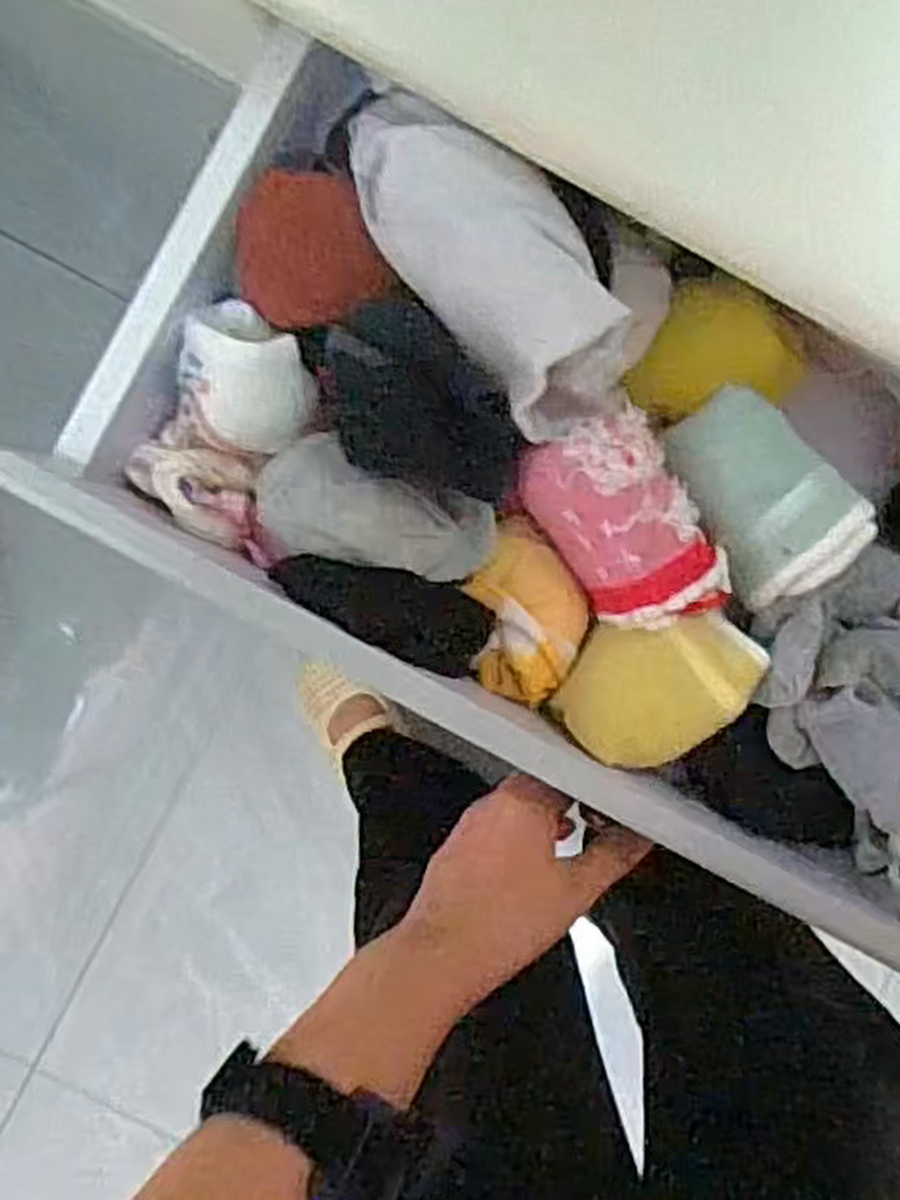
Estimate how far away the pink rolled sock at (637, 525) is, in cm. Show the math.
Endpoints: (582, 418), (695, 614)
Real size: about 9.7 cm
Size in the image = sqrt((695 - 582)^2 + (614 - 418)^2) = 226 px
Focal length: about 1000 px
Depth = focal length * real size / size in the image = 1000 * 9.7 / 226 = 42.9 cm
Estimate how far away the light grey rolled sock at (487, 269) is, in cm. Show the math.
Endpoints: (368, 100), (608, 406)
Real size: about 16.2 cm
Size in the image = sqrt((608 - 368)^2 + (406 - 100)^2) = 389 px
Depth = focal length * real size / size in the image = 1000 * 16.2 / 389 = 41.6 cm
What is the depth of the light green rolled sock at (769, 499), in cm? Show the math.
Endpoints: (702, 405), (829, 582)
Real size: about 9.4 cm
Size in the image = sqrt((829 - 702)^2 + (582 - 405)^2) = 218 px
Depth = focal length * real size / size in the image = 1000 * 9.4 / 218 = 43.1 cm
